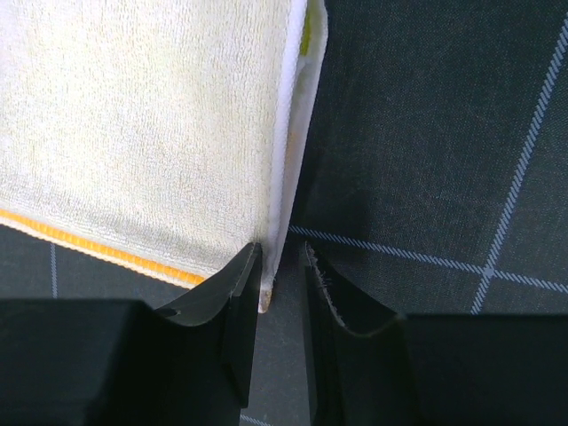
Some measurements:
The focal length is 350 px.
The point at (376,98) has a depth from the camera of 5.2 in.
As for the point at (220,297) and the point at (538,245), the farther away is the point at (538,245).
The vector from the point at (224,114) to the point at (538,245) has a length of 5.1 in.
From the point at (30,147) to the point at (141,82) it is 2.7 in.
